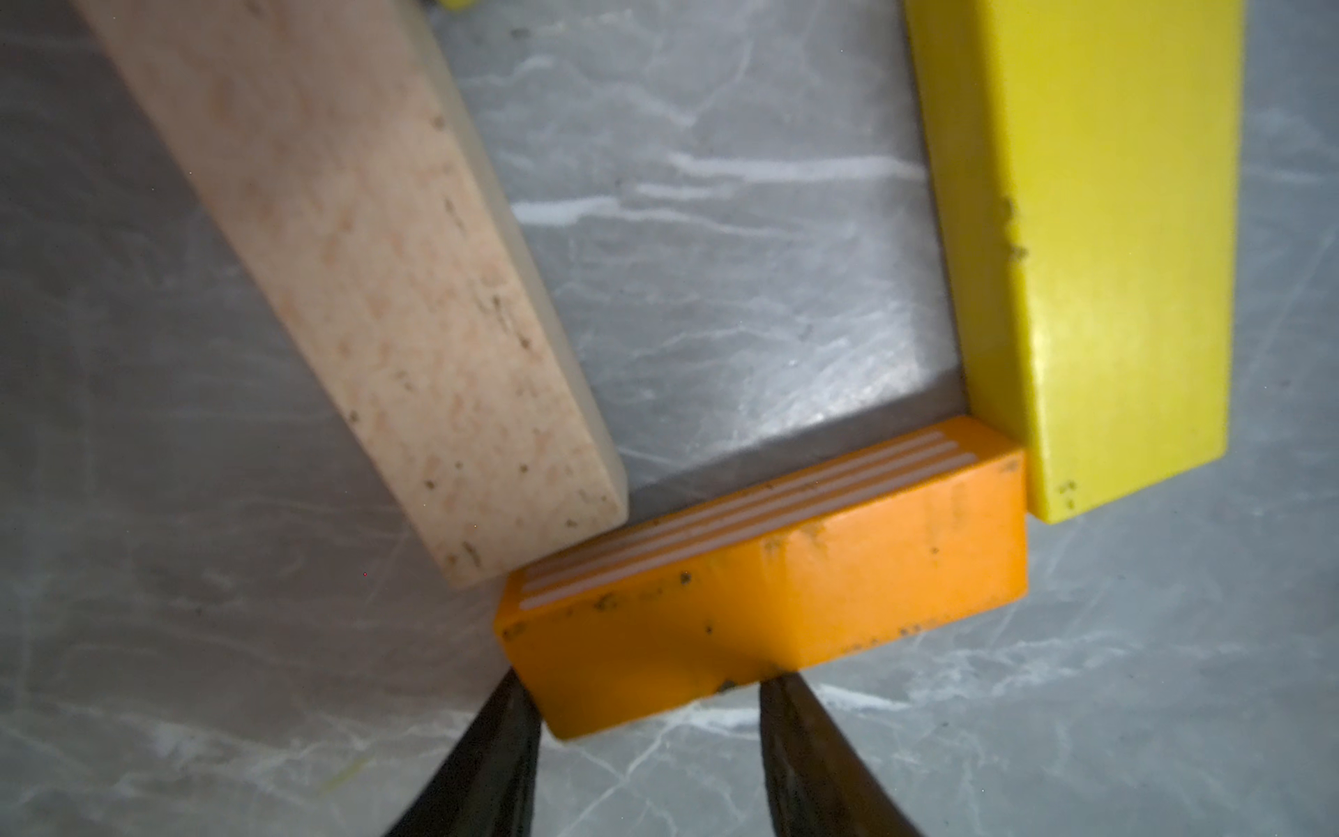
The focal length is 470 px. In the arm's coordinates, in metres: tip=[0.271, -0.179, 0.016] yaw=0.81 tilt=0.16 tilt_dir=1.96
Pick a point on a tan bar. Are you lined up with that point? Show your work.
Tan bar: pixel (376, 289)
Going straight down, the gripper lands at: (654, 666)
Gap right in the picture: about -0.035 m
Gap up in the picture: about 0.073 m
Picture right, in the arm's axes = (cos(yaw), sin(yaw)) = (cos(0.81), sin(0.81)) = (0.689, 0.724)
Picture up, in the arm's axes = (-sin(yaw), cos(yaw)) = (-0.724, 0.689)
Move = gap right * picture right + gap up * picture up = -0.035 * (0.689, 0.724) + 0.073 * (-0.724, 0.689) = (-0.077, 0.025) m
New position = tip + move = (0.271, -0.179) + (-0.077, 0.025) = (0.194, -0.154) m
Distance to move = sqrt((-0.077)^2 + 0.025^2) = 0.081 m
Lined up (within 0.02 m)? 0.081 >= 0.02, so no
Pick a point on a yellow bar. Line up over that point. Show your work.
Yellow bar: pixel (1086, 254)
Going straight down, the gripper lands at: (654, 666)
Gap right in the picture: about 0.057 m
Gap up in the picture: about 0.076 m
Picture right, in the arm's axes = (cos(yaw), sin(yaw)) = (cos(0.81), sin(0.81)) = (0.689, 0.724)
Picture up, in the arm's axes = (-sin(yaw), cos(yaw)) = (-0.724, 0.689)
Move = gap right * picture right + gap up * picture up = 0.057 * (0.689, 0.724) + 0.076 * (-0.724, 0.689) = (-0.016, 0.094) m
New position = tip + move = (0.271, -0.179) + (-0.016, 0.094) = (0.255, -0.085) m
Distance to move = sqrt((-0.016)^2 + 0.094^2) = 0.095 m
Lined up to begin with (within 0.02 m)? 0.095 >= 0.02, so no
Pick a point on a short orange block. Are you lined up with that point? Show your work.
Short orange block: pixel (761, 579)
Going straight down, the gripper lands at: (654, 666)
Gap right in the picture: about 0.016 m
Gap up in the picture: about 0.031 m
Picture right, in the arm's axes = (cos(yaw), sin(yaw)) = (cos(0.81), sin(0.81)) = (0.689, 0.724)
Picture up, in the arm's axes = (-sin(yaw), cos(yaw)) = (-0.724, 0.689)
Move = gap right * picture right + gap up * picture up = 0.016 * (0.689, 0.724) + 0.031 * (-0.724, 0.689) = (-0.011, 0.033) m
New position = tip + move = (0.271, -0.179) + (-0.011, 0.033) = (0.260, -0.146) m
Distance to move = sqrt((-0.011)^2 + 0.033^2) = 0.035 m
Lined up (within 0.02 m)? 0.035 >= 0.02, so no
